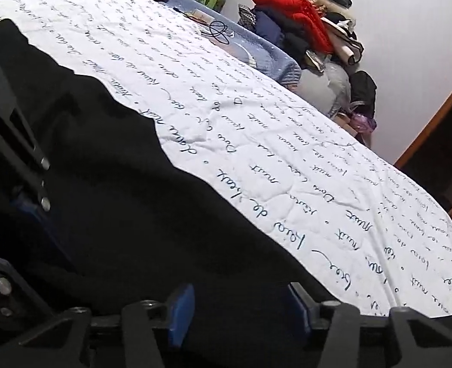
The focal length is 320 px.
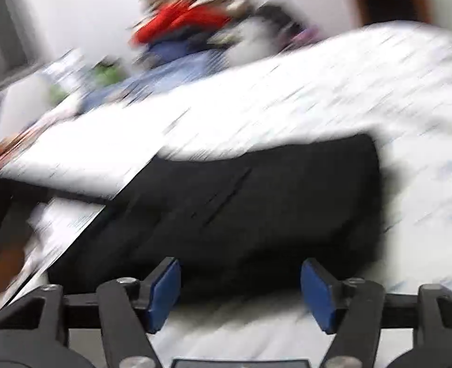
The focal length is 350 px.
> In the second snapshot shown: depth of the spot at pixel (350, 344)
6 centimetres.
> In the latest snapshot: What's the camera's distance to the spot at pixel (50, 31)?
285 centimetres.
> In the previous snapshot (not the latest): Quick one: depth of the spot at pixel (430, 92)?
209 centimetres.
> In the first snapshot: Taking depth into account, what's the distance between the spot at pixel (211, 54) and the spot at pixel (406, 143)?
218 centimetres.
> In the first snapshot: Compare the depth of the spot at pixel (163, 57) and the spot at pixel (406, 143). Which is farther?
The spot at pixel (406, 143).
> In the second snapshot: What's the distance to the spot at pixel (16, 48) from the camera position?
258 centimetres.
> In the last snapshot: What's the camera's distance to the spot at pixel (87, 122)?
120 centimetres.
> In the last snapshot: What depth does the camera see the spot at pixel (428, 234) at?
19 centimetres.
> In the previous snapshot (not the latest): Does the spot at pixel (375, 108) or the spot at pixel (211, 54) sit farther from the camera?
The spot at pixel (375, 108).
